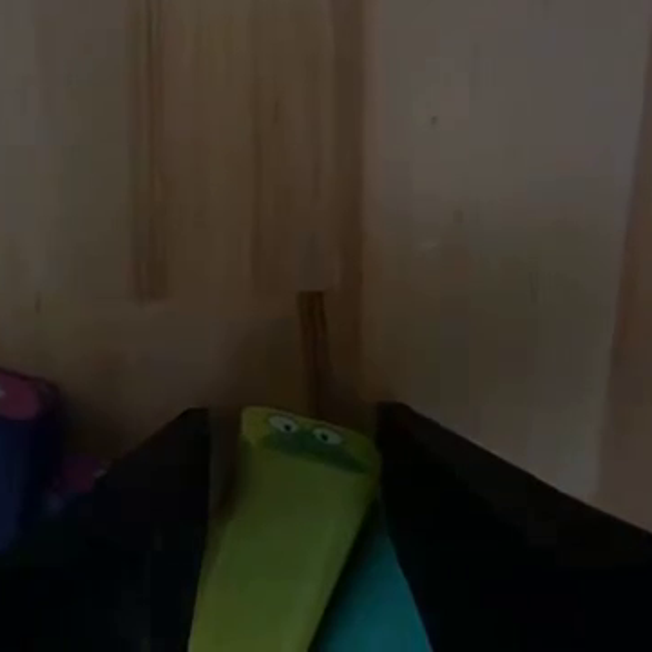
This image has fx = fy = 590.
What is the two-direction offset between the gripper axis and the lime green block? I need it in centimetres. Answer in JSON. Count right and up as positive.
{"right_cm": -0.3, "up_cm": -0.8}

